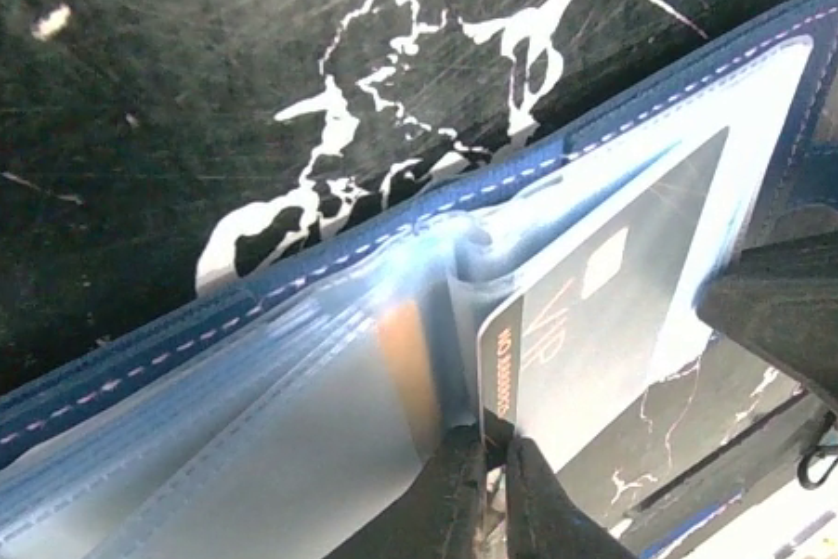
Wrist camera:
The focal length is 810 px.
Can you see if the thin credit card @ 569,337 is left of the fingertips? No
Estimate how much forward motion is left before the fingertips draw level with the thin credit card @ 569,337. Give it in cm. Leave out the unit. 1.0
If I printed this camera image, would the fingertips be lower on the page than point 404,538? No
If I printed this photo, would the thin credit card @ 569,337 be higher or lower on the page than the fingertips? Higher
